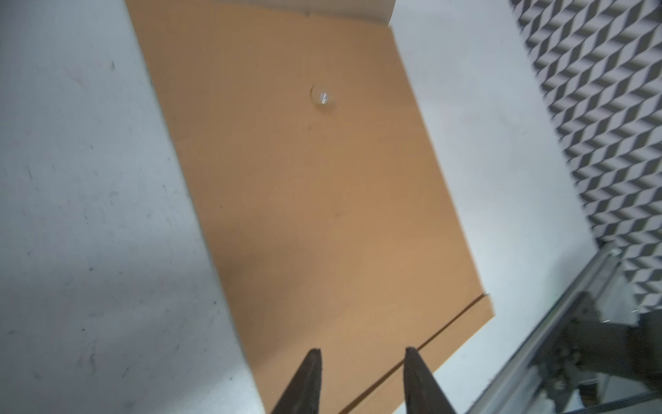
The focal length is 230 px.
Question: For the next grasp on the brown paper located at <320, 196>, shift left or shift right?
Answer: Left!

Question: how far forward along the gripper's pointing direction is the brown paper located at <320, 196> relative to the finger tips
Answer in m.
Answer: Close to 0.123 metres.

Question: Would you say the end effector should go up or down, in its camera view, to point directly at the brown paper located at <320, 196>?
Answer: Up in the wrist-cam view.

